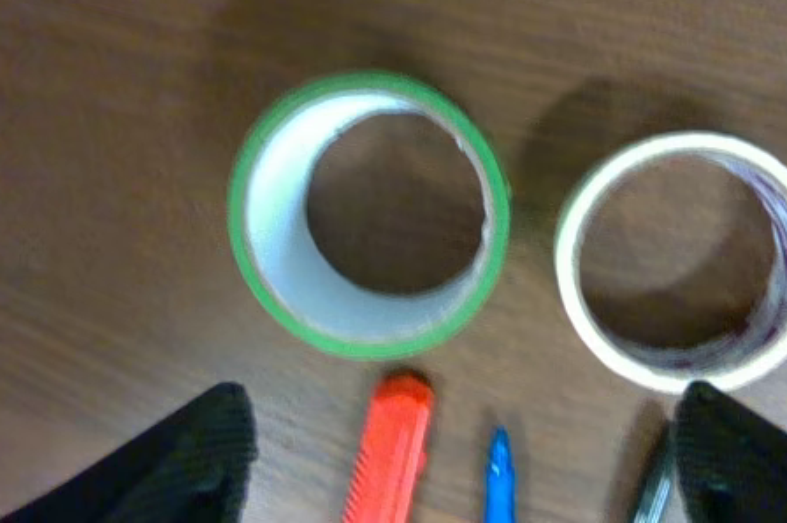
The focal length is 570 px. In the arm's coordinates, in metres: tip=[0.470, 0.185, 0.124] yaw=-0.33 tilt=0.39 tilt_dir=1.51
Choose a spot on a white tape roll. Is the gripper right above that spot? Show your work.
White tape roll: at (733, 358)
Going straight down, the gripper lands at: (505, 267)
Offset right in the image ~ 0.082 m
Offset up in the image ~ -0.028 m
Image right, in the arm's axes = (cos(yaw), sin(yaw)) = (cos(-0.33), sin(-0.33)) = (0.946, -0.324)
Image up, in the arm's axes = (-sin(yaw), cos(yaw)) = (0.324, 0.946)
Move = offset right * image right + offset up * image up = 0.082 * (0.946, -0.324) + (-0.028) * (0.324, 0.946) = (0.069, -0.053) m
New position = tip + move = (0.470, 0.185) + (0.069, -0.053) = (0.539, 0.132) m
Length of the move = sqrt(0.069**2 + (-0.053)**2) = 0.087 m
Lined up (within 0.02 m)? 0.087 >= 0.02, so no
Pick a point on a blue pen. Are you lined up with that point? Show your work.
Blue pen: at (501, 471)
Going straight down, the gripper lands at: (505, 267)
Offset right in the image ~ -0.001 m
Offset up in the image ~ -0.083 m
Image right, in the arm's axes = (cos(yaw), sin(yaw)) = (cos(-0.33), sin(-0.33)) = (0.946, -0.324)
Image up, in the arm's axes = (-sin(yaw), cos(yaw)) = (0.324, 0.946)
Move = offset right * image right + offset up * image up = -0.001 * (0.946, -0.324) + (-0.083) * (0.324, 0.946) = (-0.028, -0.078) m
New position = tip + move = (0.470, 0.185) + (-0.028, -0.078) = (0.442, 0.107) m
Length of the move = sqrt((-0.028)**2 + (-0.078)**2) = 0.083 m
Lined up (within 0.02 m)? 0.083 >= 0.02, so no
